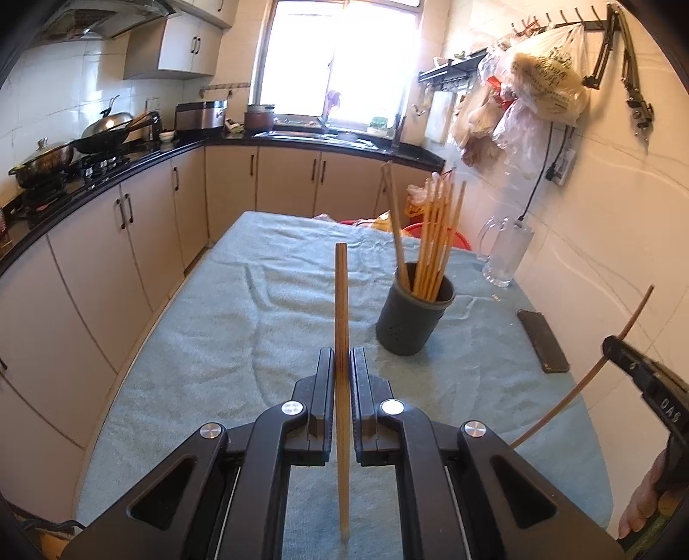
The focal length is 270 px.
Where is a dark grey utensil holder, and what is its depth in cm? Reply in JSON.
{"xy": [414, 319], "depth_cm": 30.4}
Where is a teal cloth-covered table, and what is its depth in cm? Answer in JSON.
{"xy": [241, 328], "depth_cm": 33.1}
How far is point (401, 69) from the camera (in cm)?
147.8
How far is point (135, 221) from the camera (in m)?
0.841
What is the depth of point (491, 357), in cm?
36.6
